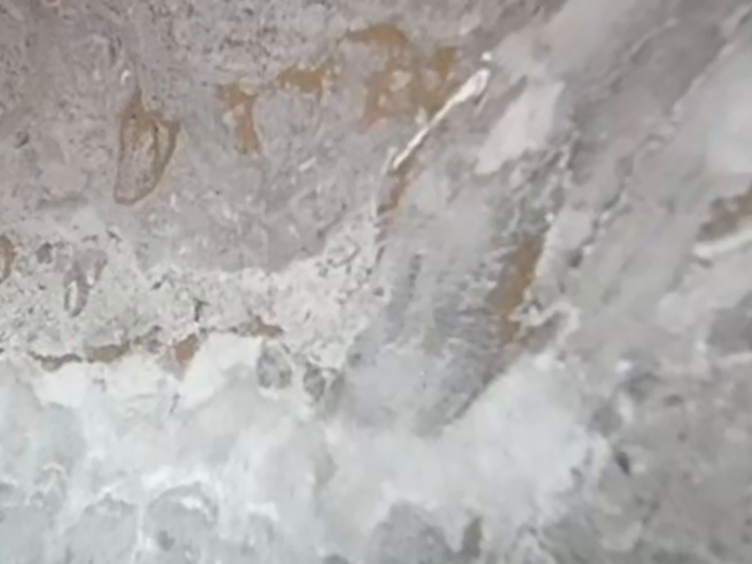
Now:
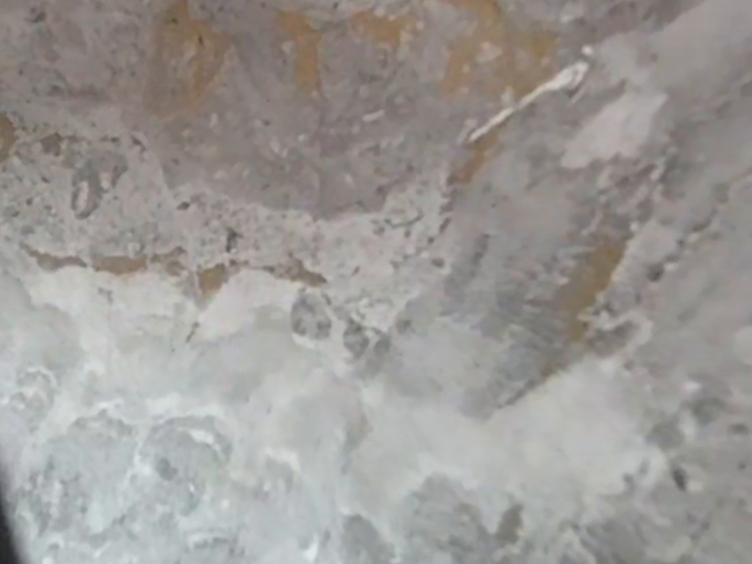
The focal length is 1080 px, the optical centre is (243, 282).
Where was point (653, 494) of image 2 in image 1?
[600, 483]
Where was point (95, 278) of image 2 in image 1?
[90, 370]
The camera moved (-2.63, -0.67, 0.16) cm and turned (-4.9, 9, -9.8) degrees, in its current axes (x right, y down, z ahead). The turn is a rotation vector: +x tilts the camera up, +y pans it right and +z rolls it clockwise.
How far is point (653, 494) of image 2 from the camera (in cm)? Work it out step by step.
Match in image 1: (600, 483)
Lens distortion: small, but non-square pixels can throw off triangulation
Depth by eye: about 10.9 cm
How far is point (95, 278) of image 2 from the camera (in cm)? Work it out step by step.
Match in image 1: (90, 370)
Lens distortion: small
Without the rotation = (90, 370) rotated by (4.9, -9, 9.8) degrees = (-93, 236)
Parallax in x = -93 - 95 = -188 px
Pixels from centre = -93 - 243 = -336 px
Depth = (focal length * move right - pixels from centre * move ahead) / parallax = (1080 * (-2.63) - (-336) * 0.16) / (-188) = (-2840.4 - (-53.76)) / (-188) = -2786.64 / (-188) = 14.8 cm
